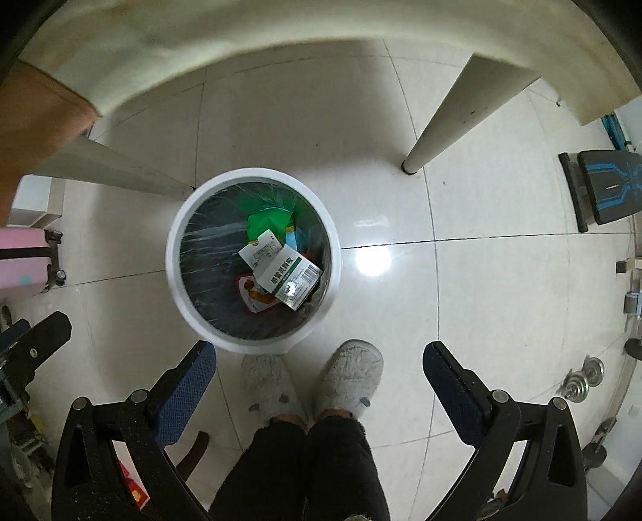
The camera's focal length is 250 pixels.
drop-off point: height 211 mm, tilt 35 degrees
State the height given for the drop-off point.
211 mm

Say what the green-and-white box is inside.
a lined trash bin

camera to pixel (392, 368) distance pls
Report lengths in centimetres. Number only.
54.5

Is it the case that the green-and-white medicine box located at (291, 279) is closer to the camera than the point located at (255, 297)?
yep

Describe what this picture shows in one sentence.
A top-down view of a white round bin with some packaging inside, standing on a pale tiled floor in front of a person's feet, with black gripper jaws at the lower edges.

